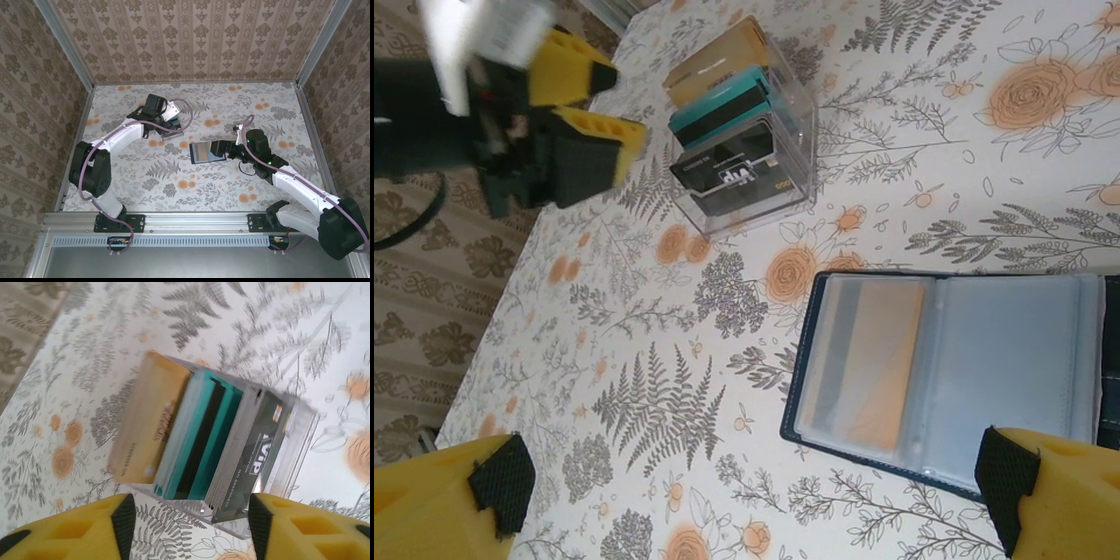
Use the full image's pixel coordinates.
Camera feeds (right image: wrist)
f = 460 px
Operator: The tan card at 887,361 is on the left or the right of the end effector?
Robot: Right.
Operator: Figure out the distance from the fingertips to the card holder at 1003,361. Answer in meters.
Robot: Approx. 0.150 m.
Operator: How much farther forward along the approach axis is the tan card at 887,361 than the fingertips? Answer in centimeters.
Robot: Approx. 12.4 cm.
